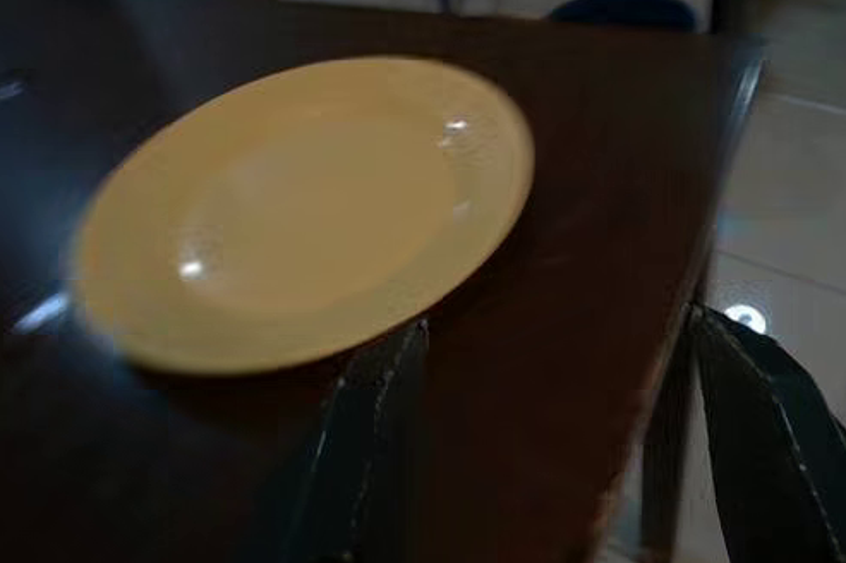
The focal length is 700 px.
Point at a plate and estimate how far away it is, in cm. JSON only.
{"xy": [299, 208], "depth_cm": 35.4}
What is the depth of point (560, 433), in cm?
24.9
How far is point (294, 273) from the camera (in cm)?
32.6
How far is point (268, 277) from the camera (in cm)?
32.6
